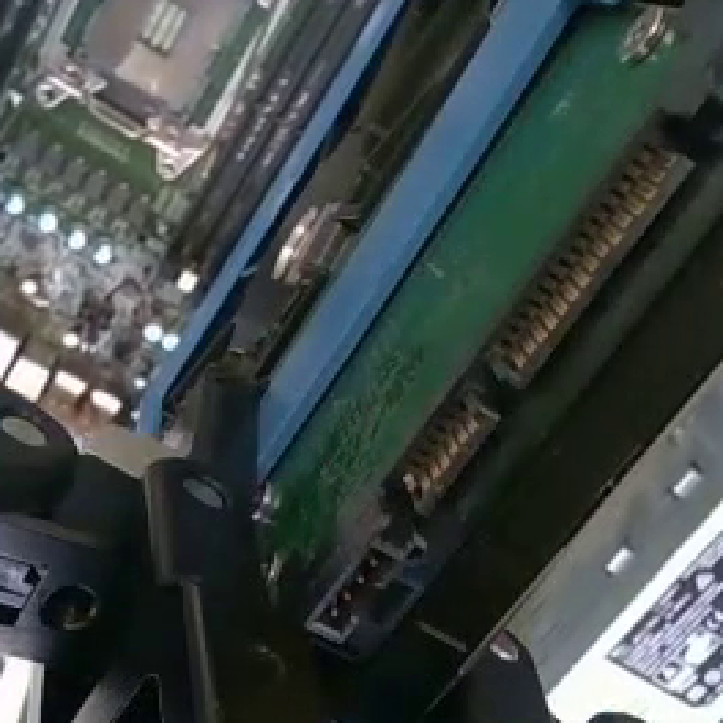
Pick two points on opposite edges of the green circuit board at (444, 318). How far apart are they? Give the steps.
Real span ≈ 6.5 cm
Edge pixels: (281, 554), (624, 59)
Span in the image = √((624 - 281)² + (554 - 59)²) = 602 px
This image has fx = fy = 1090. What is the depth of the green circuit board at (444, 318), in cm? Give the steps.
Depth = focal length × real span / span in the image = 1090 × 6.5 / 602 = 11.8 cm
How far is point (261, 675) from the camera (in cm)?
9.1
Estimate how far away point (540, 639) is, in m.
0.436
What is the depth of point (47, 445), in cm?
11.1
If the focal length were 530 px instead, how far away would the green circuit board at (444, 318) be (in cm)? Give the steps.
Depth = focal length × real span / span in the image = 530 × 6.5 / 602 = 5.7 cm
